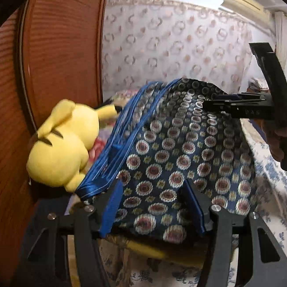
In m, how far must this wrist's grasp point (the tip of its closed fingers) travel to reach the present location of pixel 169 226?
0.049

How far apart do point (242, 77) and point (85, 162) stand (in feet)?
7.753

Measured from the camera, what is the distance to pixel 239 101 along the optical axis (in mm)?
148

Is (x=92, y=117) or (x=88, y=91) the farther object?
(x=88, y=91)

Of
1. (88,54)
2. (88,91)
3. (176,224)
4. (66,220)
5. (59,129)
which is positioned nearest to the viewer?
(66,220)

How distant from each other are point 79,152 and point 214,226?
1.495 feet

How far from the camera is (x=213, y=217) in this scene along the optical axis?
0.064 m

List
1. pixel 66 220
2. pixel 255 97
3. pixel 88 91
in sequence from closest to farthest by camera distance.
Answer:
1. pixel 66 220
2. pixel 255 97
3. pixel 88 91

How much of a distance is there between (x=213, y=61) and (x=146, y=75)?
1.020 m

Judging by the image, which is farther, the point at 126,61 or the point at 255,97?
the point at 126,61

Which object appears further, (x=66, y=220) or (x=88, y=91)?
(x=88, y=91)

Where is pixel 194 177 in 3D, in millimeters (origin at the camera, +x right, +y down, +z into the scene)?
(53, 36, 131)

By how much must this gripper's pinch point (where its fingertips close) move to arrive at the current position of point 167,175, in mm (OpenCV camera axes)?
(14, -5, 2)

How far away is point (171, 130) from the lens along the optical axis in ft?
0.577

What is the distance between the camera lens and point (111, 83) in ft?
6.170

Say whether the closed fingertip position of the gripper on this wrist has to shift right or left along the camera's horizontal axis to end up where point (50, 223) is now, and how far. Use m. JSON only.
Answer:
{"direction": "left", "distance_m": 0.067}

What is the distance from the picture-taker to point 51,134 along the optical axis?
1.303 ft

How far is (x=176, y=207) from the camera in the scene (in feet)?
0.339

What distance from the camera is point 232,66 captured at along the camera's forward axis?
1.463m

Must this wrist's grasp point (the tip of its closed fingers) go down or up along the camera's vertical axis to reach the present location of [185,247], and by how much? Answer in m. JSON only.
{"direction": "down", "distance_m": 0.048}

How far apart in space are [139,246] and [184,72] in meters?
2.041

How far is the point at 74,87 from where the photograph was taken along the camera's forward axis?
26.04 inches

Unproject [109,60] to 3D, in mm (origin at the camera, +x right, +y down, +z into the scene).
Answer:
(-515, -1212, 1661)

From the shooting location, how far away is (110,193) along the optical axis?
94mm

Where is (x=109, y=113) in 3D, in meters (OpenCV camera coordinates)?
(-0.161, -0.141, 0.606)

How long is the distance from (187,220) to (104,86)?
2160 millimetres

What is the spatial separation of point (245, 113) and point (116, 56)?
199.5cm
